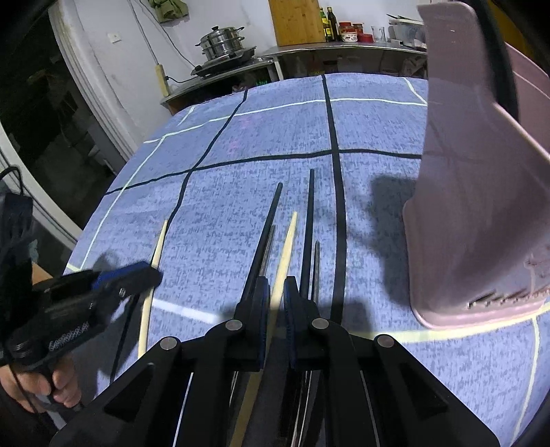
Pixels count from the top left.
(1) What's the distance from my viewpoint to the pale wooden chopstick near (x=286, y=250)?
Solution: Approximately 14.2 cm
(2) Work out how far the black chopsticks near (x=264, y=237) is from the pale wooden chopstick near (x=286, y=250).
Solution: Approximately 2.1 cm
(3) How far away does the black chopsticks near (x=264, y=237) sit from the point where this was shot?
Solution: Approximately 15.4 cm
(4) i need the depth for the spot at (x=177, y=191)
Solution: Approximately 22.4 cm
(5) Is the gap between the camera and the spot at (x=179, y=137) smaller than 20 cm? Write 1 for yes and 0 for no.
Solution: 0
